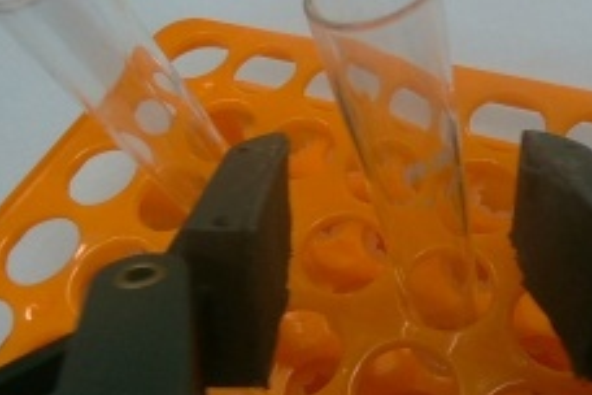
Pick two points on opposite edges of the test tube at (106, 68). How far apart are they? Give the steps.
Real span ≈ 1.4 cm
Endpoints: (76, 98), (145, 31)
Apparent span = sqrt((145 - 76)^2 + (98 - 31)^2) = 96 px
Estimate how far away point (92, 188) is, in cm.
15.6
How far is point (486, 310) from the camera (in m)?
0.107
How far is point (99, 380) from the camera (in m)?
0.053
